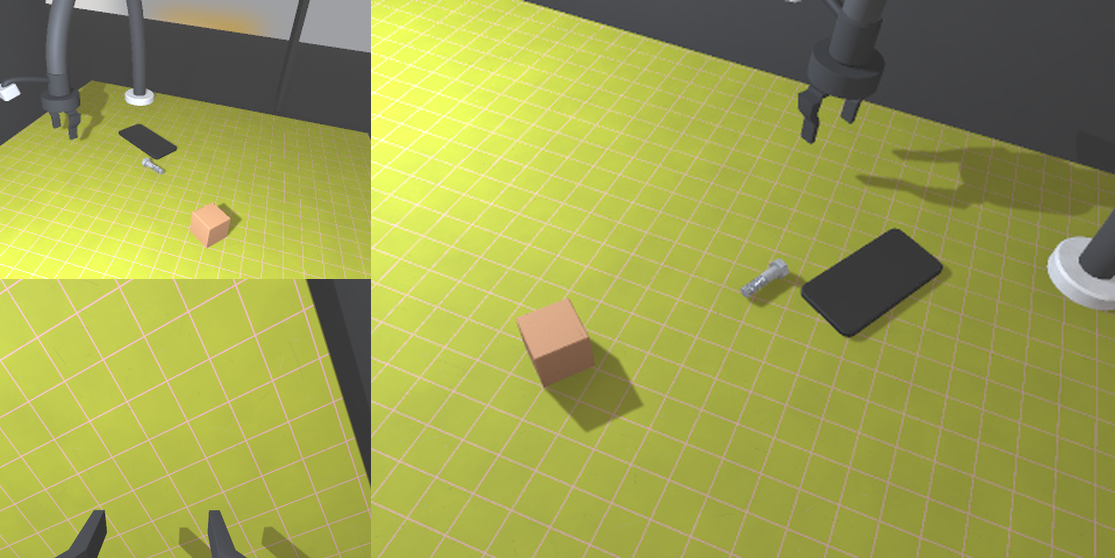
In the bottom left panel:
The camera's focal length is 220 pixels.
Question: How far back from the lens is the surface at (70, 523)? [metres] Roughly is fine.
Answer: ~0.19 m

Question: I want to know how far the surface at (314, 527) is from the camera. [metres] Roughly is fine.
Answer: ~0.19 m

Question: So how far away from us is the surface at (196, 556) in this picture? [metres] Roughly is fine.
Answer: ~0.20 m

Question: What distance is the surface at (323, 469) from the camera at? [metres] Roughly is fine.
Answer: ~0.18 m

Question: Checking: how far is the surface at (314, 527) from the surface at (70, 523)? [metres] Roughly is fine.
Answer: ~0.22 m

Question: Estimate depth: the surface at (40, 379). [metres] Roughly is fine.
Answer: ~0.16 m

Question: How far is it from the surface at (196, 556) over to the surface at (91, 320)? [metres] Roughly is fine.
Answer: ~0.21 m

